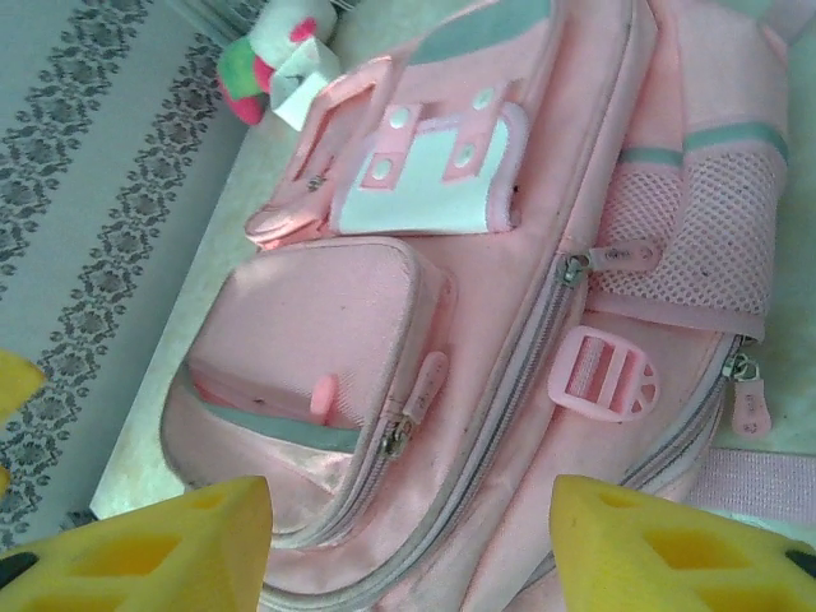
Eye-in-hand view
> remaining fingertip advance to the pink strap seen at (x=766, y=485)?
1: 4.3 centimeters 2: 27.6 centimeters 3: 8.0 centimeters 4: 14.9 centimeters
3
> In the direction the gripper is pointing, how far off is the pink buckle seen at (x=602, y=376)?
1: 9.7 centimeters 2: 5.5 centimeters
1
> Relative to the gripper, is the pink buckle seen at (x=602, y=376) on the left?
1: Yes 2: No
2
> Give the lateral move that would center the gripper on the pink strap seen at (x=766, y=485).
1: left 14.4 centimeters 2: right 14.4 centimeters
2
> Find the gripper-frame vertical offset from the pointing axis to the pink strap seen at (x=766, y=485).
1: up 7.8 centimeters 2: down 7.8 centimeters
2
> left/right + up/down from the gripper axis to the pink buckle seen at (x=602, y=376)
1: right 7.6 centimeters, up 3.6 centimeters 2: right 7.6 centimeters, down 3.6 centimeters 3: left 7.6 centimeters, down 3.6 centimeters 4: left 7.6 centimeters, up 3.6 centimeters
2
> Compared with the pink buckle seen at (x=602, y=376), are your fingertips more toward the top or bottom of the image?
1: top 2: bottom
2
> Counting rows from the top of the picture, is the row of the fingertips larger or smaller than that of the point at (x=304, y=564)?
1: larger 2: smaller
2
